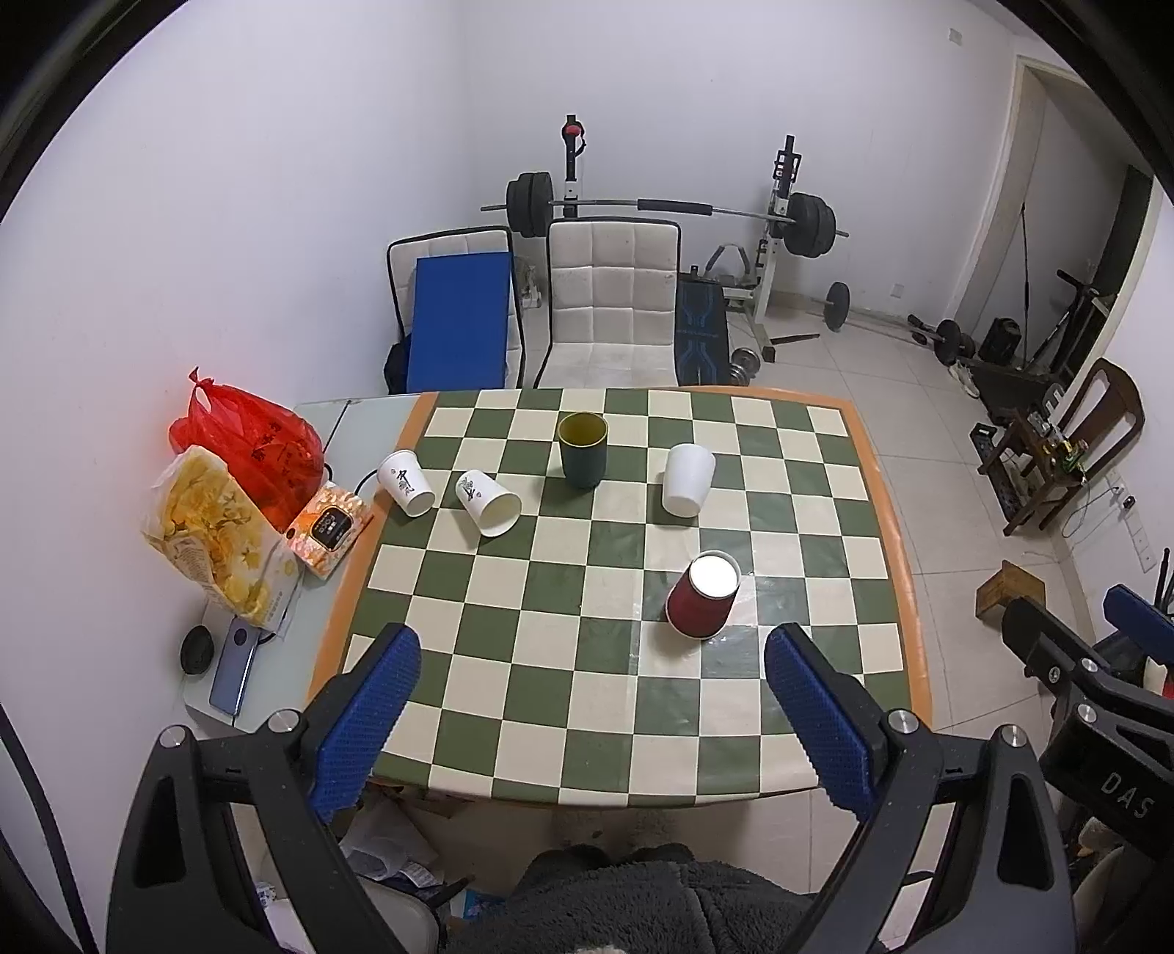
Scanning sideways across the image, starting from which edge, left or right, would the phone turn up sooner?
Answer: left
If a text caption were centered exactly between the phone and the dark green cup at (582, 450), on which side of the caption would the dark green cup at (582, 450) be: left or right?
Answer: right
